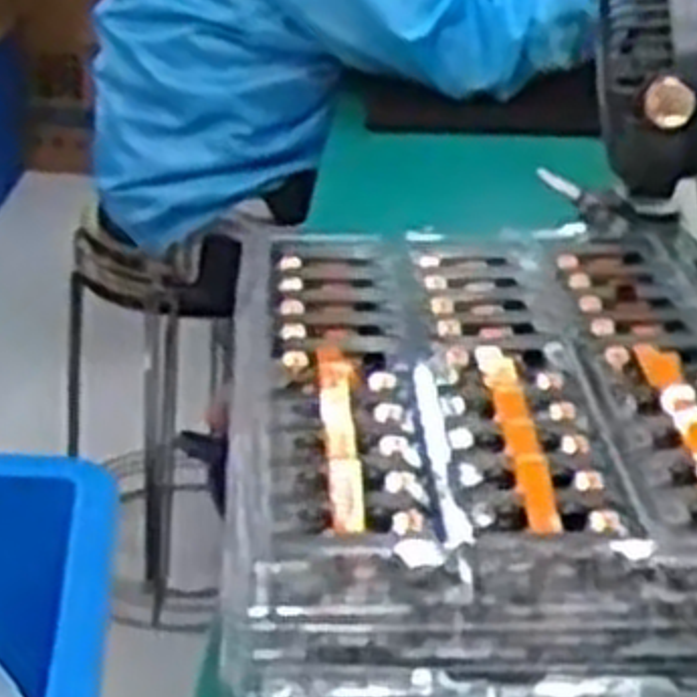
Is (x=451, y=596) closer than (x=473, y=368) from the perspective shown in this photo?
Yes

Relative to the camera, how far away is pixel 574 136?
1427mm

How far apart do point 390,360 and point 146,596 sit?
47.25 inches

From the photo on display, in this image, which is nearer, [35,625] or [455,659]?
[455,659]

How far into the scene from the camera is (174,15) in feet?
5.196

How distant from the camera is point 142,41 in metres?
1.598

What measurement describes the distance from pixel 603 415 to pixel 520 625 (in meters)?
0.152

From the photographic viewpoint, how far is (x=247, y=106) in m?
1.625

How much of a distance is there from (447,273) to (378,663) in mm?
328

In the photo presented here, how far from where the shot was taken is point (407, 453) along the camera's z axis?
28.16 inches

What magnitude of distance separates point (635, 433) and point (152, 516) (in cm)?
134.9

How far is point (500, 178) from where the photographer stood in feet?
4.741

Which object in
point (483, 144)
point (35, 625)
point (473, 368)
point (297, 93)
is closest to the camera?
point (35, 625)

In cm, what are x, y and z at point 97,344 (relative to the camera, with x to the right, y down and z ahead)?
(-31.2, -0.5, 191.2)

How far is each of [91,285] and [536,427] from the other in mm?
1177

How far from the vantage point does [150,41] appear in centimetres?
159.9

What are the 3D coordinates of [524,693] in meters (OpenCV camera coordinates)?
(0.070, 0.138, 0.620)

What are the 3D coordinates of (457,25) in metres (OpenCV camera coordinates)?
(0.106, -0.313, 1.475)

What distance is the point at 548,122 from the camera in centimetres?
149.3

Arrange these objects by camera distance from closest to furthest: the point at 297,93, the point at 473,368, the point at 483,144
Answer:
the point at 473,368 → the point at 483,144 → the point at 297,93

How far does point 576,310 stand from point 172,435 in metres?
1.192

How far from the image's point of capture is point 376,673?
2.064 ft

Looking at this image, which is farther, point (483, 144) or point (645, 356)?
point (483, 144)
